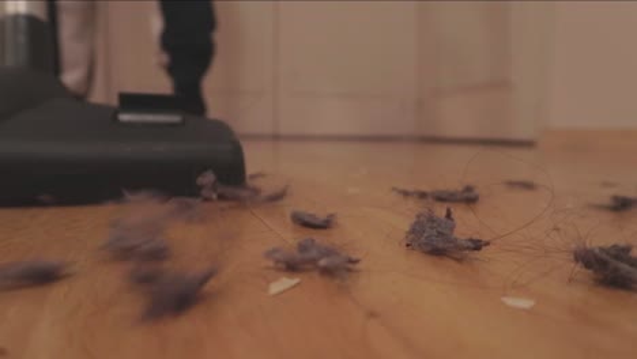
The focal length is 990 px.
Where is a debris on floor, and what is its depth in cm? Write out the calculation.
Location: (312, 257)
Opposite edges: (264, 253), (358, 261)
Size in the image = √((358 - 264)² + (261 - 253)²) = 94 px
Actual size ≈ 4.0 cm
Depth = focal length × actual size / size in the image = 990 × 4.0 / 94 = 42.1 cm
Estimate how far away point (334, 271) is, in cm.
41.1
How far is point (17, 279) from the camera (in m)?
0.40
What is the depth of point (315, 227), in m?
0.51
